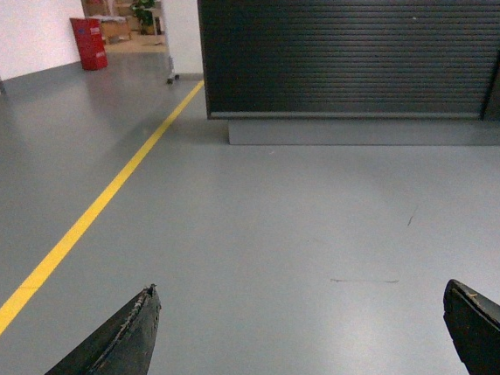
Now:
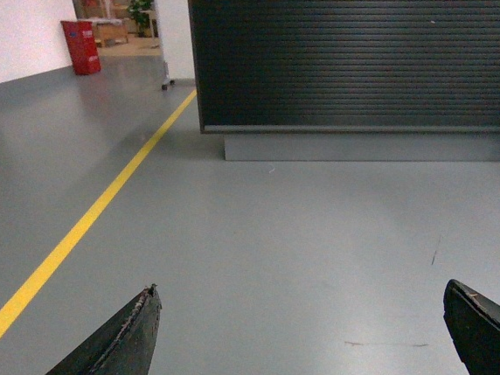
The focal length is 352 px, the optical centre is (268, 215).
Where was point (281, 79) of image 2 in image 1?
[281, 70]
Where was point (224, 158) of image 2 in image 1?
[228, 143]
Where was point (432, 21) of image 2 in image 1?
[413, 17]
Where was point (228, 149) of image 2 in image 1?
[232, 134]
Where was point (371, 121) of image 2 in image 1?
[361, 107]
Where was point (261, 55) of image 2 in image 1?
[263, 48]
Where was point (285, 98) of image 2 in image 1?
[284, 87]
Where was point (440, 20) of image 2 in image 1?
[421, 17]
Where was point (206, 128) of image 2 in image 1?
[212, 114]
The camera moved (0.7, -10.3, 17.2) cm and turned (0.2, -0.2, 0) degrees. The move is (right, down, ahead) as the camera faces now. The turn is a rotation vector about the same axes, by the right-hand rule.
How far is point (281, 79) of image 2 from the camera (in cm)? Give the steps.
Same point in image 1: (281, 70)
Lens distortion: small
Corrected for the turn = (281, 70) rotated by (-0.2, 0.2, 0) degrees = (282, 71)
Parallax in y = 71 - 79 = -8 px, too small to triangulate
Depth ≈ 141.6 cm
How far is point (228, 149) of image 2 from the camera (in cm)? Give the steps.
Same point in image 1: (232, 134)
Lens distortion: small
Corrected for the turn = (232, 134) rotated by (-0.2, 0.2, 0) degrees = (233, 135)
Parallax in y = 135 - 149 = -14 px
Pixels from centre = 135 - 215 = -80 px
Depth = (focal length * move down - pixels from centre * move ahead) / parallax = (352 * (-10.3) - (-80) * 17.2) / (-14) = (-3625.6 - (-1376)) / (-14) = -2249.6 / (-14) = 160.7 cm
